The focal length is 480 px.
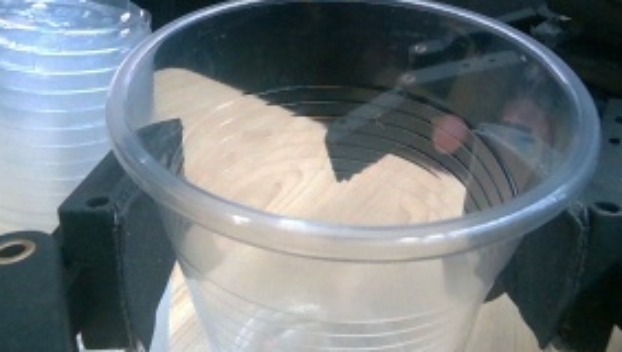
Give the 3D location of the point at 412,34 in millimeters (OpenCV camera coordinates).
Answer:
(23, -33, 110)

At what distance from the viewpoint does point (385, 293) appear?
66 millimetres

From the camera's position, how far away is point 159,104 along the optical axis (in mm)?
89

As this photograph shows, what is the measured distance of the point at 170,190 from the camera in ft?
0.201

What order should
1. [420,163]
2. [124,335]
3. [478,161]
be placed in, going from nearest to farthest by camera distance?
1. [124,335]
2. [478,161]
3. [420,163]

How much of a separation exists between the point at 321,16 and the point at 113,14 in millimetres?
63

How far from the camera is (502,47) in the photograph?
9.3cm

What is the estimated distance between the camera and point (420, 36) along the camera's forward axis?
109 mm

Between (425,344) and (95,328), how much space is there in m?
0.054

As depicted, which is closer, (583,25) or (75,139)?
(75,139)

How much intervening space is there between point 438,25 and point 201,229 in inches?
2.81

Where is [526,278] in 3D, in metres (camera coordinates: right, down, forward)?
(0.039, 0.018, 0.089)

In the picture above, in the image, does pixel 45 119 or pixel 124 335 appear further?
pixel 45 119

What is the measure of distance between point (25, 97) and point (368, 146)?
9.2cm

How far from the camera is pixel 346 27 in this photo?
11.5 centimetres

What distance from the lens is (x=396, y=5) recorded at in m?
0.108

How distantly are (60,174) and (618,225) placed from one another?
0.415 ft

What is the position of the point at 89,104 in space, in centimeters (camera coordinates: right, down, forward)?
(-5.9, -1.9, 12.1)

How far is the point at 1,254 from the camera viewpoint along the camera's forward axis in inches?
2.66

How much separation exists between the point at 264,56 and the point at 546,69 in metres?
0.061

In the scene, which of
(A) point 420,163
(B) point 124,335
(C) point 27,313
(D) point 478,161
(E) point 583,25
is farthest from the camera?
(E) point 583,25

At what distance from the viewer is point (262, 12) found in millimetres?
106

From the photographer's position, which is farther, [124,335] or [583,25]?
[583,25]
